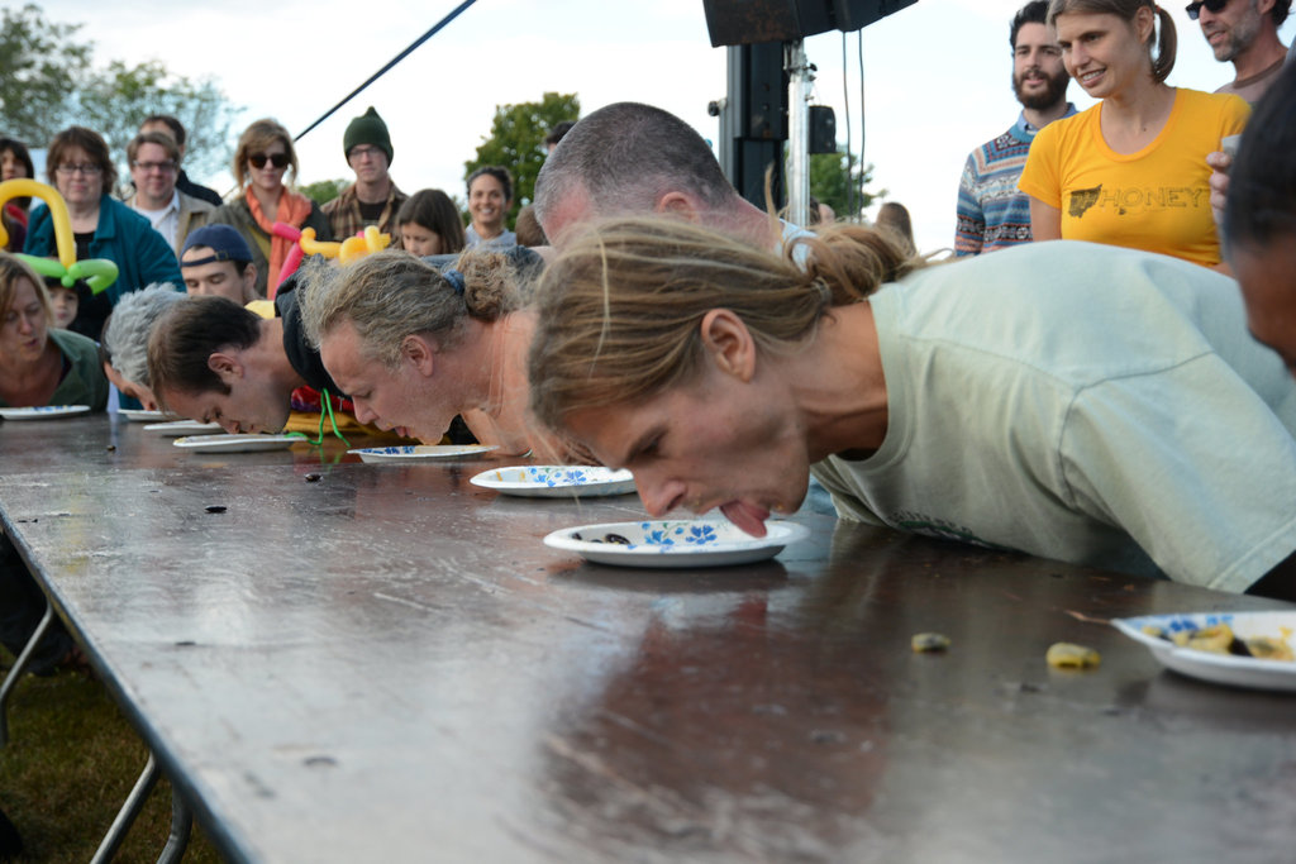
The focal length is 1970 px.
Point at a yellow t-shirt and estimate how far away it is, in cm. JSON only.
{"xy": [1137, 180], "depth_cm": 497.0}
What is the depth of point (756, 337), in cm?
341.8
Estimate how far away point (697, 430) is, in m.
3.395
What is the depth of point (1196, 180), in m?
4.911
